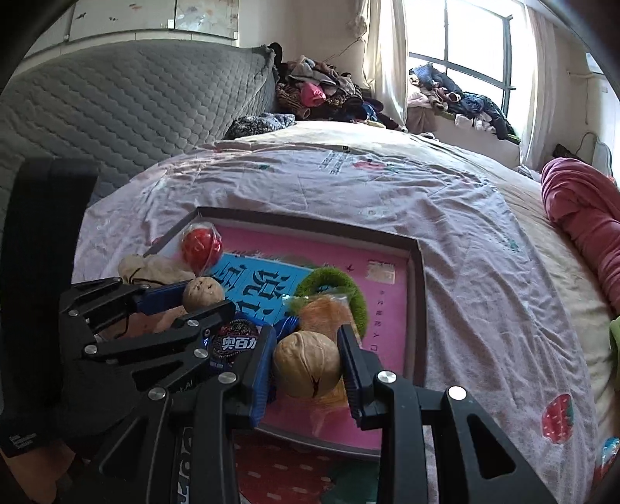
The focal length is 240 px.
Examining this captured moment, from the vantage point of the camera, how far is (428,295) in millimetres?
229

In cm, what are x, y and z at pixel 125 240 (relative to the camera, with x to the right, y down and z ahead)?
(-30.6, -5.2, 31.2)

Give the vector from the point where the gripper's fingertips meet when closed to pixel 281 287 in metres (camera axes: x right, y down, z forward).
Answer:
(-0.028, -0.020, 0.112)

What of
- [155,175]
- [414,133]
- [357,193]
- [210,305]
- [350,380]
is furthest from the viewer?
[414,133]

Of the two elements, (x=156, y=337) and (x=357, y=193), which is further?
(x=357, y=193)

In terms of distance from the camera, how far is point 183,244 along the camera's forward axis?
0.229m

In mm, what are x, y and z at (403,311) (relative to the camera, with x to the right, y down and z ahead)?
(92, 39, 213)

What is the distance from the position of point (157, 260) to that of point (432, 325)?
271 millimetres

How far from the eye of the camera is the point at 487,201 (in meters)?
0.417

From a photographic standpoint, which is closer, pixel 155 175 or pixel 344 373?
pixel 344 373

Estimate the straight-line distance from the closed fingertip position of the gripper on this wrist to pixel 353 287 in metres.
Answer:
0.095

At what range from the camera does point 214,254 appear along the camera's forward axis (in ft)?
0.776

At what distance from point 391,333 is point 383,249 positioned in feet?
0.367

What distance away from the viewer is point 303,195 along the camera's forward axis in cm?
37.7

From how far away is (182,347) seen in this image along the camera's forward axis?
0.346ft

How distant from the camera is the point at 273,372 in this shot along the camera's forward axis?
0.322 feet

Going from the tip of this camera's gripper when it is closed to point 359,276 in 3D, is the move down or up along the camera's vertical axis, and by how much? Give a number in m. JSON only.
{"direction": "up", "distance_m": 0.031}

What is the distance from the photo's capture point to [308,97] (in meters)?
1.245

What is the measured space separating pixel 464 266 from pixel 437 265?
4.3cm

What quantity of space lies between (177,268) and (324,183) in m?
0.306

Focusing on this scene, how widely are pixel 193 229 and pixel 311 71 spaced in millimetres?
1802

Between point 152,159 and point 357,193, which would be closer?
point 357,193

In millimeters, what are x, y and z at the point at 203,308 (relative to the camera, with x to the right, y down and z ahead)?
(-68, 24, 143)

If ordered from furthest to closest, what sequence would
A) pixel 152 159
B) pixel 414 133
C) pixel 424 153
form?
pixel 414 133, pixel 424 153, pixel 152 159

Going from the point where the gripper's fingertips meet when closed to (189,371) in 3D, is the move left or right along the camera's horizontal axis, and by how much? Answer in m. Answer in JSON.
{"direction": "left", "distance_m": 0.051}

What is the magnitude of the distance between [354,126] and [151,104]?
3.329 ft

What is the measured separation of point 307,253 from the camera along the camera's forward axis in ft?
0.914
